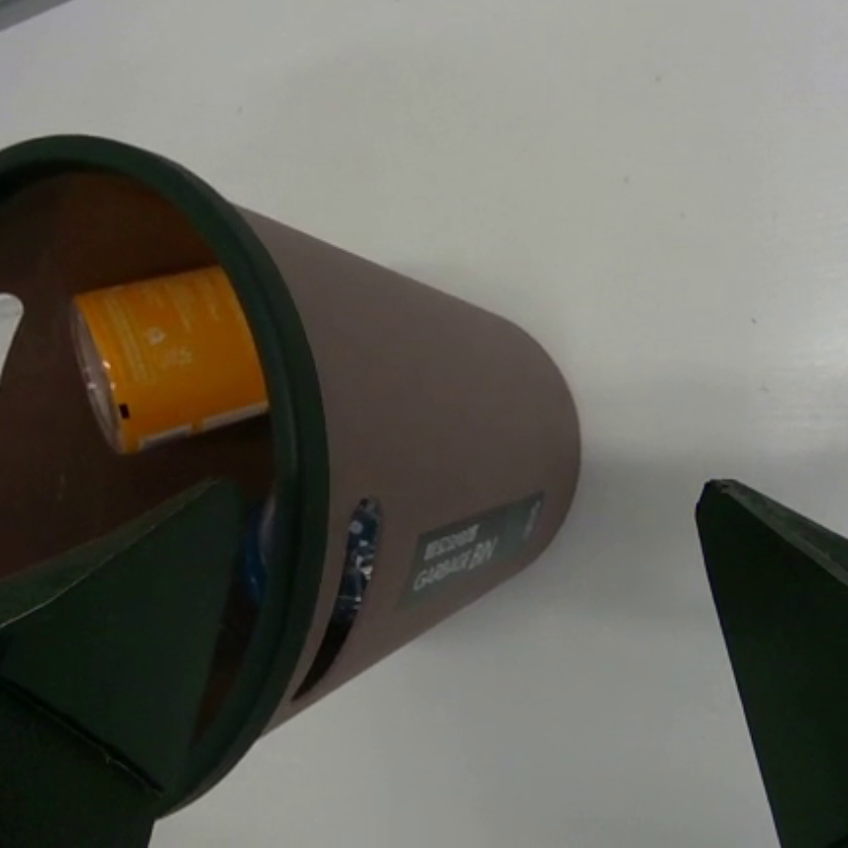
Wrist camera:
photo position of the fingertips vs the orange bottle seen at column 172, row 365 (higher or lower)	lower
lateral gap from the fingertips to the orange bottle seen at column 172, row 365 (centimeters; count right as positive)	-10.7
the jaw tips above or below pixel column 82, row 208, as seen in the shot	below
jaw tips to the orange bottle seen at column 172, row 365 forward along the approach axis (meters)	0.106
